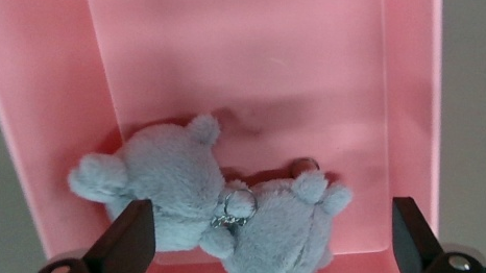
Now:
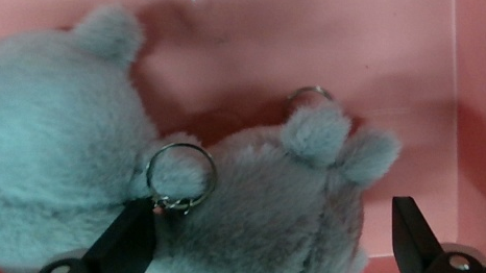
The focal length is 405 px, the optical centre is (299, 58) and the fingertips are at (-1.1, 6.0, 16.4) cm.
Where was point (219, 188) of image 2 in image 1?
[260, 212]
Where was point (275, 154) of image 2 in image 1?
[289, 196]
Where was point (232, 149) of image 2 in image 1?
[266, 192]
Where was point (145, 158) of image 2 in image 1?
[224, 196]
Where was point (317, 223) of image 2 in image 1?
[308, 232]
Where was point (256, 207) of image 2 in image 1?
[278, 223]
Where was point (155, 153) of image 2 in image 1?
[230, 194]
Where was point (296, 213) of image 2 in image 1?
[298, 226]
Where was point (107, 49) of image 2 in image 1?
[205, 138]
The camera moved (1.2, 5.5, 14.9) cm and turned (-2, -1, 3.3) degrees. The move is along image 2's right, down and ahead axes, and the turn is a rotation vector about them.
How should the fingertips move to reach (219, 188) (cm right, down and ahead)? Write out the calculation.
In image 1: (260, 212)
Lens distortion: small
Without the rotation = (260, 212) rotated by (2, 1, -3.3) degrees = (276, 198)
Parallax in x = 276 - 219 = 57 px
Pixels from centre = 276 - 299 = -23 px
Depth = (focal length * move right - pixels from centre * move ahead) / parallax = (405 * 1.2 - (-23) * 14.9) / 57 = (486 - (-342.7)) / 57 = 828.7 / 57 = 14.5 cm
Right of the camera = (x - centre x) * depth / focal length = (219 - 299) * 14.5 / 405 = -2.9 cm
Down from the camera = (y - centre y) * depth / focal length = (188 - 58) * 14.5 / 405 = 4.7 cm
From the fingertips = (right, down, depth) - fingertips = (-2.9, 4.7, 14.5) - (-1.1, 6.0, 16.4) = (-1.8, -1.3, -1.9) cm
Between the fingers? maybe
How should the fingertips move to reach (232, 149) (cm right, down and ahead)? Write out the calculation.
In image 1: (266, 192)
Lens distortion: small
Without the rotation = (266, 192) rotated by (2, 1, -3.3) degrees = (281, 178)
Parallax in x = 281 - 232 = 49 px
Pixels from centre = 281 - 299 = -18 px
Depth = (focal length * move right - pixels from centre * move ahead) / parallax = (405 * 1.2 - (-18) * 14.9) / 49 = (486 - (-268.2)) / 49 = 754.2 / 49 = 15.4 cm
Right of the camera = (x - centre x) * depth / focal length = (232 - 299) * 15.4 / 405 = -2.5 cm
Down from the camera = (y - centre y) * depth / focal length = (149 - 58) * 15.4 / 405 = 3.5 cm
From the fingertips = (right, down, depth) - fingertips = (-2.5, 3.5, 15.4) - (-1.1, 6.0, 16.4) = (-1.4, -2.5, -1.0) cm
Between the fingers? no
